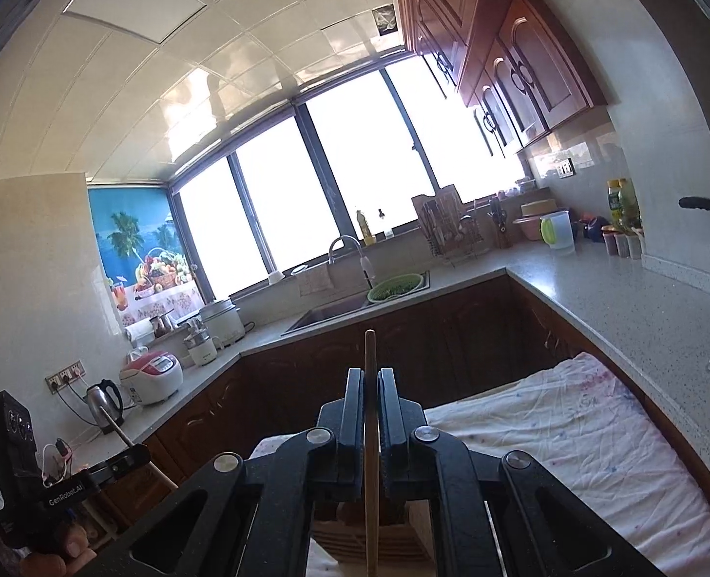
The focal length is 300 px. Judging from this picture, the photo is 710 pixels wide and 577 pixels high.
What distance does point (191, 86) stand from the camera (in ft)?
3.908

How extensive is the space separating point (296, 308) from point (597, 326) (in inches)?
70.74

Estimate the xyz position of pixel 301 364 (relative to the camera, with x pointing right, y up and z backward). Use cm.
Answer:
(-27.0, -38.3, -147.1)

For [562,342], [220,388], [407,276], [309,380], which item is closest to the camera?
[562,342]

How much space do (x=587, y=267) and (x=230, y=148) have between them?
93.84 inches

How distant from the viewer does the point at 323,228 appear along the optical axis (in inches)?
81.31

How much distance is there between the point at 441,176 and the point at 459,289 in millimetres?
946

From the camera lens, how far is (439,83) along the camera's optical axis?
4.770ft

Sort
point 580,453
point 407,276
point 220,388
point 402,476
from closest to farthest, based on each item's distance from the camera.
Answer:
point 402,476, point 580,453, point 220,388, point 407,276

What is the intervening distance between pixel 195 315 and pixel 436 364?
1.861m

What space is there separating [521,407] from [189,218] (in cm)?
266.2

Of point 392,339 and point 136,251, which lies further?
point 136,251

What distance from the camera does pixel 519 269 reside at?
102.4 cm

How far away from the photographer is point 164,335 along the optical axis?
5.400 feet

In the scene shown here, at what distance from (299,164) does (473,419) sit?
1.996 metres

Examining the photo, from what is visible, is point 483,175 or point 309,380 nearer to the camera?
point 309,380

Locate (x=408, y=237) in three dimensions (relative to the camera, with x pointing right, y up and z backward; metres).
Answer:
(0.316, 0.303, -1.746)

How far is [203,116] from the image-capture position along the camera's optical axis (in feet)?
5.237

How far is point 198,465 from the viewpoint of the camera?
99.7 cm

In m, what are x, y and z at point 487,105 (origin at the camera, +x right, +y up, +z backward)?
(0.658, 0.935, -1.211)

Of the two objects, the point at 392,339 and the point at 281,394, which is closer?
the point at 392,339

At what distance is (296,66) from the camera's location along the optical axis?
147.5cm

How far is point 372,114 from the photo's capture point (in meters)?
1.809
